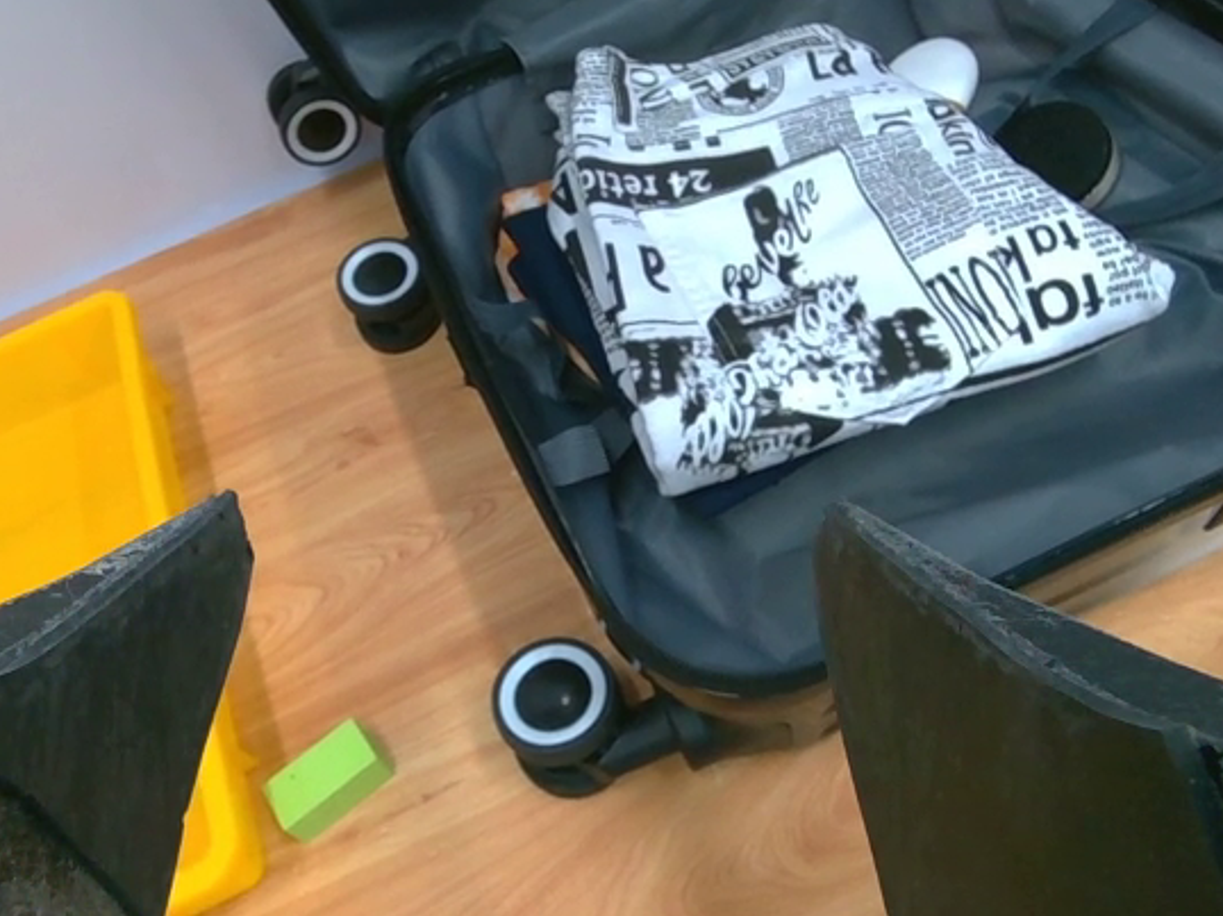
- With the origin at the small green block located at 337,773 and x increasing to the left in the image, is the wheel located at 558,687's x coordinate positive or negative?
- negative
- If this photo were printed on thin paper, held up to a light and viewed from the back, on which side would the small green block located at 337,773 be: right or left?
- right
